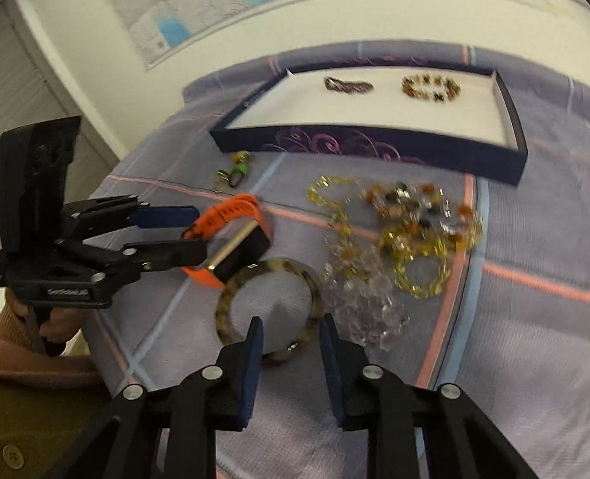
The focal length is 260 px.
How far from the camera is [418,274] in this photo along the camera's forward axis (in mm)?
127

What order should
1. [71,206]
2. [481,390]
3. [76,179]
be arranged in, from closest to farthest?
[481,390] < [71,206] < [76,179]

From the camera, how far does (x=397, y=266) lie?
0.437 ft

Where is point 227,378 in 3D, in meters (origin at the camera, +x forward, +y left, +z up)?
(0.072, 0.021, -0.044)

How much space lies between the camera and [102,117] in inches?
39.40

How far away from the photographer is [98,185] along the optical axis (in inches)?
44.84

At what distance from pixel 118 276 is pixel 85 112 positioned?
146.4 centimetres

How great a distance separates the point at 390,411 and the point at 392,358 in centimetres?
5.5

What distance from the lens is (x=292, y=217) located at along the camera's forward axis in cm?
18.2

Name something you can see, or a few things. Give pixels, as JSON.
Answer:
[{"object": "tortoiseshell bangle", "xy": [271, 302]}]

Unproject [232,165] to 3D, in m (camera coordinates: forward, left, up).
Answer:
(0.255, 0.063, 0.076)

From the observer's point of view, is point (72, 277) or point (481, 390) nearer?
point (481, 390)

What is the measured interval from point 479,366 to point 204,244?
0.551ft

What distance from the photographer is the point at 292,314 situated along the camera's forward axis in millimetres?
137

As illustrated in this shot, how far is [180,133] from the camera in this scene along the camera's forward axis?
0.381 metres

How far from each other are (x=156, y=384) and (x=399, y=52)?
0.470 meters

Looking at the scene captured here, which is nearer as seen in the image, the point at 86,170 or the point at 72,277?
the point at 72,277

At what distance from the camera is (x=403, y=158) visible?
0.581 ft
